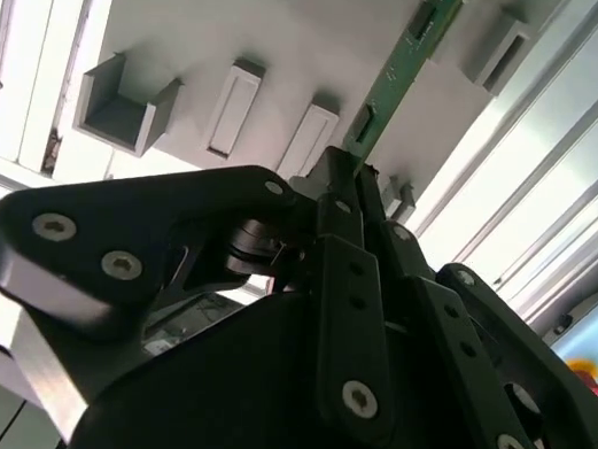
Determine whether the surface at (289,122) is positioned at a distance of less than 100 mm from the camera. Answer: no
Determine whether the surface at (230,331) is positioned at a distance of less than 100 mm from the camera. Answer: yes
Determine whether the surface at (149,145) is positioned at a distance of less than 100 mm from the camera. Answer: no
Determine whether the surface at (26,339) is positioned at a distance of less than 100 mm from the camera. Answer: yes
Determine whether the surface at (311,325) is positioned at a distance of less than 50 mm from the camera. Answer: no
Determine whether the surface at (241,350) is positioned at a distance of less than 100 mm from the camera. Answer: yes
